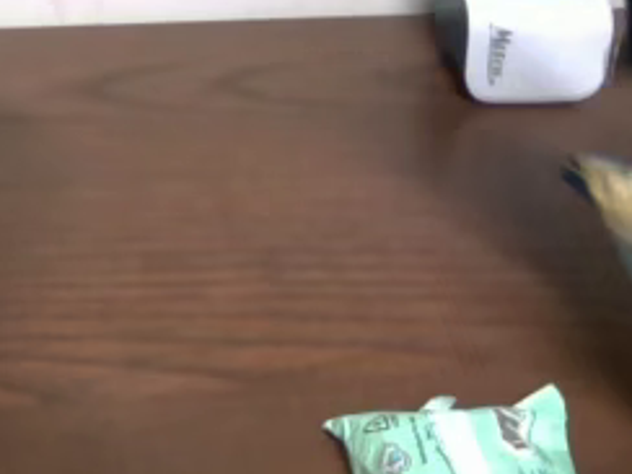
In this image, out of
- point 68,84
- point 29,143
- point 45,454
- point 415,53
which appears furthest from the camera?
point 415,53

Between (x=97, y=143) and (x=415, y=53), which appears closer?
(x=97, y=143)

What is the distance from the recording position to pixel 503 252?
39.7cm

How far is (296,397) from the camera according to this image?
317 millimetres

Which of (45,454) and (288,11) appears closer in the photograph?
(45,454)

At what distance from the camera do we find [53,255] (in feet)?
1.228

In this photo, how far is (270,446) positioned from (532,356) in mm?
114

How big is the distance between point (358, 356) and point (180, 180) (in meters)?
0.147

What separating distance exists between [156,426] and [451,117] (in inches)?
10.72

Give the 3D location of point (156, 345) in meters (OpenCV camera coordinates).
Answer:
(-0.063, 0.043, 0.334)

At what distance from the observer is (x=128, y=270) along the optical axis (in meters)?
0.369

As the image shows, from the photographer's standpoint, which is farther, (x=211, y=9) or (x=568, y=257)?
(x=211, y=9)

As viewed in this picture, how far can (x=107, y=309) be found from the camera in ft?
1.144

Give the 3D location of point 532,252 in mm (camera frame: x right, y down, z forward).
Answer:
(100, 7, 398)

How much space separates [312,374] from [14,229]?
161mm

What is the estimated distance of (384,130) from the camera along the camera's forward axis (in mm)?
479

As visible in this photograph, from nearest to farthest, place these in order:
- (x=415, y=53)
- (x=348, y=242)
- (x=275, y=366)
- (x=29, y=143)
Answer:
1. (x=275, y=366)
2. (x=348, y=242)
3. (x=29, y=143)
4. (x=415, y=53)

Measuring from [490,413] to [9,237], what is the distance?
0.231 m

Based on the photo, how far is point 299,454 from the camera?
0.974 ft

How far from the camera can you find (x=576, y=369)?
340 millimetres

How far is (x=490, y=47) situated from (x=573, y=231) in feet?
0.431

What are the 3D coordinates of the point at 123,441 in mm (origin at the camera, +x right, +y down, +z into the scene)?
(-68, 71, 295)

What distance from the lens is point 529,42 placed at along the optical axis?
483 mm
